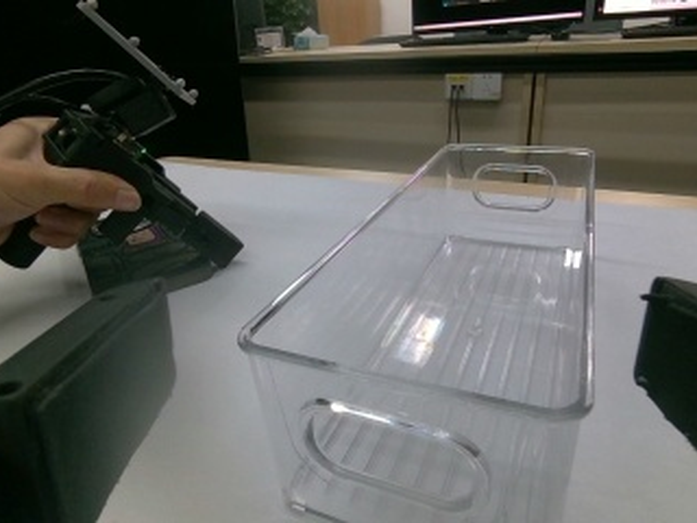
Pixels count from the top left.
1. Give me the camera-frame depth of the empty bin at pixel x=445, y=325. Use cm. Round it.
27
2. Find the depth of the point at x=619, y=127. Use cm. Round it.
133
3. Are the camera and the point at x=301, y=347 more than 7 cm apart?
Yes
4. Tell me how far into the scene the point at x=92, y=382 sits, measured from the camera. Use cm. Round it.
6
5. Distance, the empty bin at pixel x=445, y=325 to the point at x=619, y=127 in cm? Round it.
136
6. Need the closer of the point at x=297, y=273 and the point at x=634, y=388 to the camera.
point at x=634, y=388
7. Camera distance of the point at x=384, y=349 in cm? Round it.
25
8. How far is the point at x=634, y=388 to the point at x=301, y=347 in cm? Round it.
16
